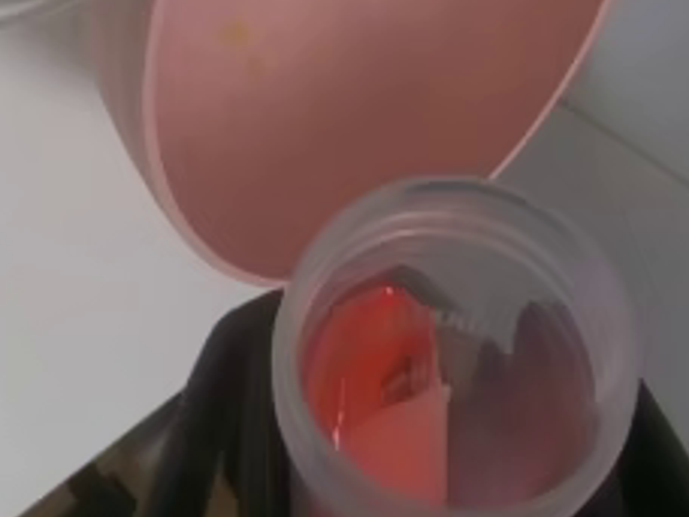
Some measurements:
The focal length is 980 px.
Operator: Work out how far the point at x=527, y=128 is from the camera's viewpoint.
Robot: ~29.2 centimetres
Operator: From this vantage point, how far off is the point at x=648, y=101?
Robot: ~41.1 centimetres
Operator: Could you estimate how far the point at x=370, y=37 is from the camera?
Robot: ~30.0 centimetres
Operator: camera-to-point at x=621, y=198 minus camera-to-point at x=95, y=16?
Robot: ~24.3 centimetres
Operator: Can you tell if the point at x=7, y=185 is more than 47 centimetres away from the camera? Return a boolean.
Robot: False
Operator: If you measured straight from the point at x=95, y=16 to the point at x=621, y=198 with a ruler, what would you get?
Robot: ~30.5 centimetres
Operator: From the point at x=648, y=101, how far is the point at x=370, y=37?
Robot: ~16.0 centimetres
